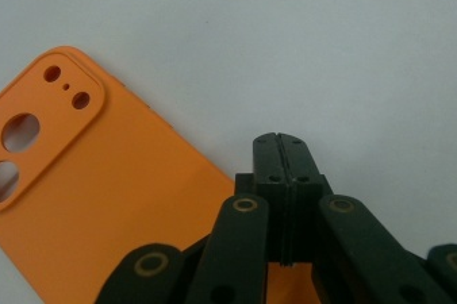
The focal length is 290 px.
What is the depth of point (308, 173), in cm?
7.7
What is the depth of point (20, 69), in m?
0.143
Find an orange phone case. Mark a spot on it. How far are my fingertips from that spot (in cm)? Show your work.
Where the fingertips would meet: pixel (271, 161), depth ≈ 11.4 cm
Orange phone case: pixel (87, 185), depth ≈ 11.3 cm
Forward = object depth - fingertip depth = 11.3 - 11.4 = -0.1 cm
Right of the fingertips ≈ -7.1 cm
Down from the fingertips ≈ 1.0 cm
Total distance = √(forward² + right² + down²) = √((-0.1)² + (-7.1)² + 1.0²) = 7.2 cm
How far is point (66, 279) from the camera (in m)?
0.091
